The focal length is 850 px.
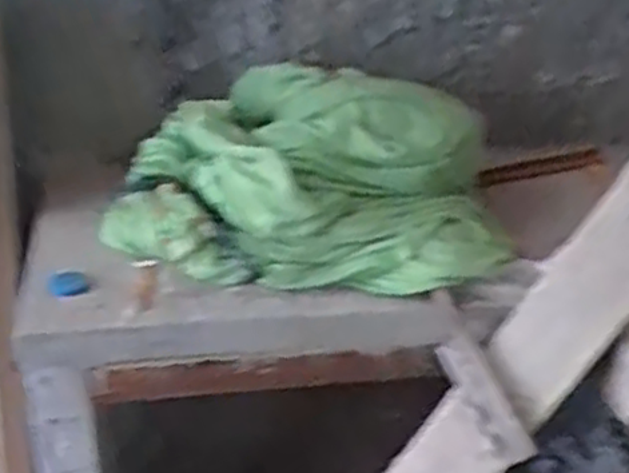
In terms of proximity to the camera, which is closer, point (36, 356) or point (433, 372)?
point (36, 356)

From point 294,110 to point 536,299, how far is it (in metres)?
0.454

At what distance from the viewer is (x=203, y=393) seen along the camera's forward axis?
121.9 cm

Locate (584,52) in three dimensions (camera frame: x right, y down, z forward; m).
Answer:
(0.518, -0.353, 1.631)

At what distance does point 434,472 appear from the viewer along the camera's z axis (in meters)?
1.235

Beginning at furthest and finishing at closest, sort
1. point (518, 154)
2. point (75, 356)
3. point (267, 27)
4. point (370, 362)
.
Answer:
point (518, 154)
point (267, 27)
point (370, 362)
point (75, 356)

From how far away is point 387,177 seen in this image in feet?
4.010

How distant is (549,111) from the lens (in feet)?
5.301

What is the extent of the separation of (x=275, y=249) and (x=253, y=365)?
167 millimetres

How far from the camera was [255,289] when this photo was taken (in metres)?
1.202

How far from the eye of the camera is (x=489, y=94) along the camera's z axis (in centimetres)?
152.7

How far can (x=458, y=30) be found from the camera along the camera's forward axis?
1.551m

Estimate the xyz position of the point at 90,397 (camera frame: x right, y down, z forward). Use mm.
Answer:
(-307, 220, 1174)

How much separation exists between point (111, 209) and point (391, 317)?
0.454 m

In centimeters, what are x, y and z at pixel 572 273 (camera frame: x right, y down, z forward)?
(36.0, 5.1, 118.1)

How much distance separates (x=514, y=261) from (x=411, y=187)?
0.181 meters

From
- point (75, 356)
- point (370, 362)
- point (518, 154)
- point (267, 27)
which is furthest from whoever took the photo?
point (518, 154)

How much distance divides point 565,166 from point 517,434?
681mm

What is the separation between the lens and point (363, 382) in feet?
4.232

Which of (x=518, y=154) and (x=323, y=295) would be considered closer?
(x=323, y=295)

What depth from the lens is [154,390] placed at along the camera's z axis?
118.9cm

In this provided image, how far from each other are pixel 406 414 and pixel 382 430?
0.164 ft

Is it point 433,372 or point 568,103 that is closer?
point 433,372
